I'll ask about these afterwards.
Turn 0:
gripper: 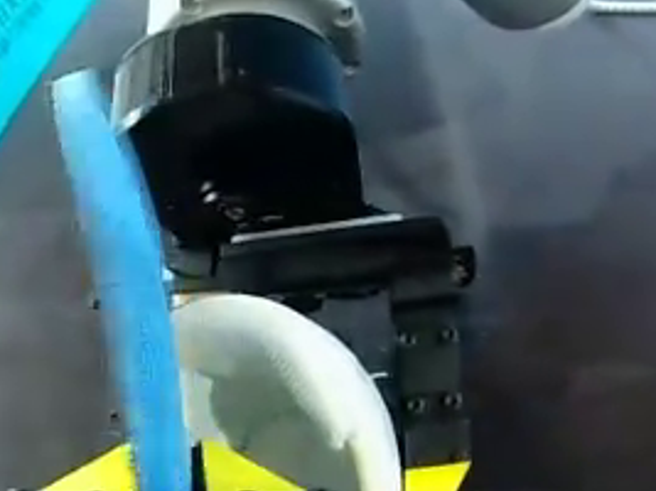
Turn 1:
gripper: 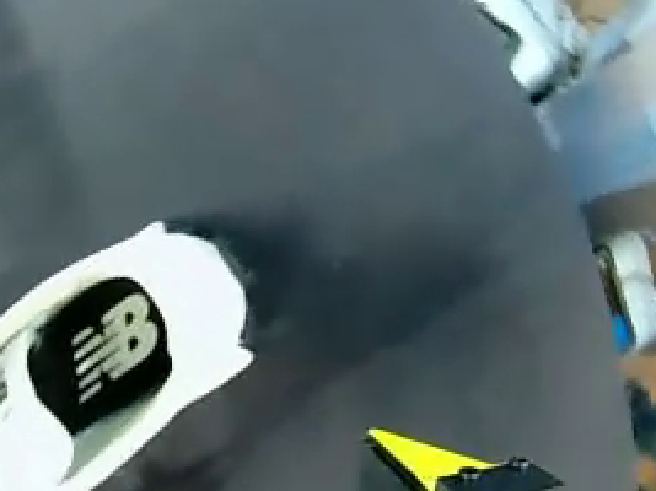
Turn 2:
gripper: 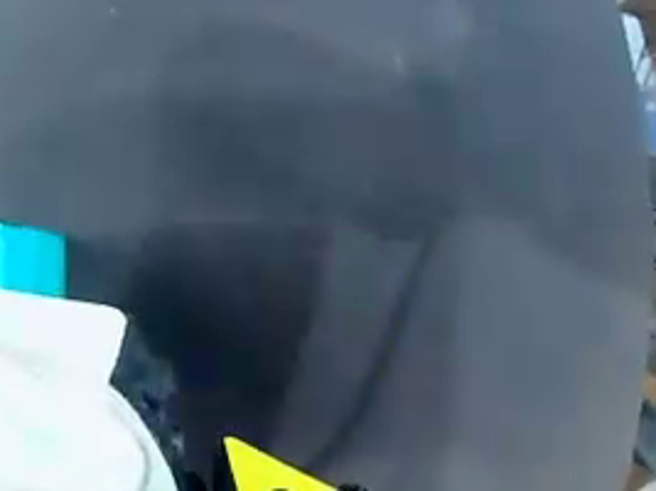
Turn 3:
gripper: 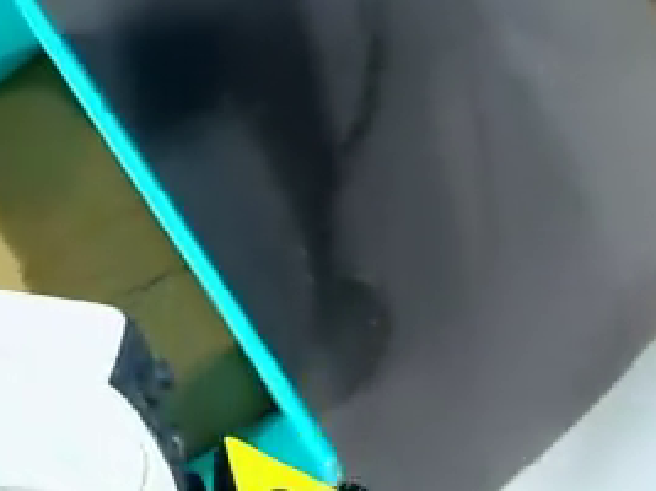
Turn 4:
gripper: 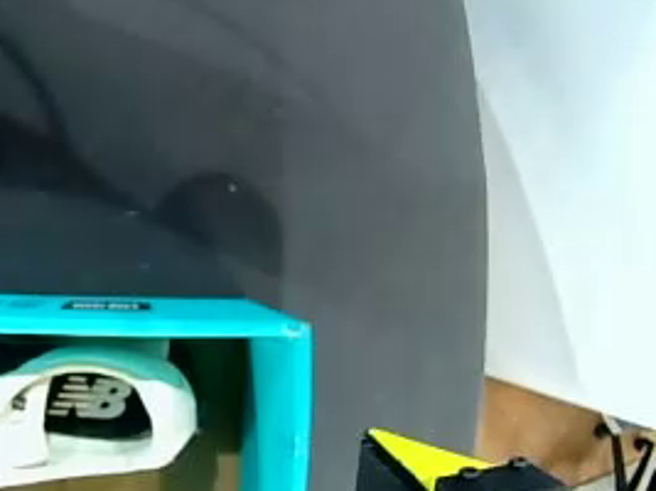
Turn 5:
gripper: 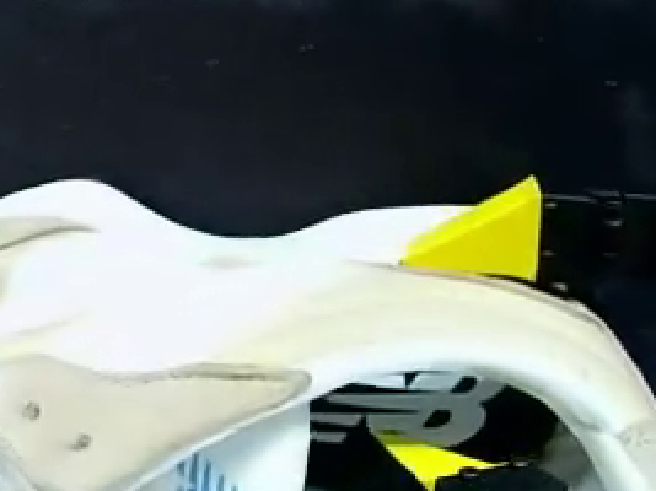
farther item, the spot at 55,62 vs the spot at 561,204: spot at 55,62
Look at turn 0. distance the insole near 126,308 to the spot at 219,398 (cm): 5.6
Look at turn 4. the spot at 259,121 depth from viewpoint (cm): 41.4
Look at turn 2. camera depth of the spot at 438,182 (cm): 47.2
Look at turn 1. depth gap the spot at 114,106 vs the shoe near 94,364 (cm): 5.3
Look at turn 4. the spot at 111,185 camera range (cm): 37.0
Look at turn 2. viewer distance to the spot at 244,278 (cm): 42.7
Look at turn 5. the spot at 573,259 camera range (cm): 11.4
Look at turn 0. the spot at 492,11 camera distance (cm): 26.1
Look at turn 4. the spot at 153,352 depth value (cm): 32.1
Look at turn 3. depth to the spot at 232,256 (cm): 40.6
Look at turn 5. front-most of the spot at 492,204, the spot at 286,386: spot at 286,386
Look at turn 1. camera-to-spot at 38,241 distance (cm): 26.4
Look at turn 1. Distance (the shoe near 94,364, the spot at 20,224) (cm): 10.2
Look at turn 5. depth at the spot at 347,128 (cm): 16.4
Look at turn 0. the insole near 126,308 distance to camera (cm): 8.1
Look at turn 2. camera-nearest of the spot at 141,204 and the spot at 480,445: spot at 141,204
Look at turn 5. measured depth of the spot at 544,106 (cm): 16.2
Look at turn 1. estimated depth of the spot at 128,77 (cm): 28.5
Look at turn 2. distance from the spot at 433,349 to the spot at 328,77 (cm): 26.1
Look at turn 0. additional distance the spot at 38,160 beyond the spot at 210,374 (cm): 21.9
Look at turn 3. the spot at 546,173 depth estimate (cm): 48.5
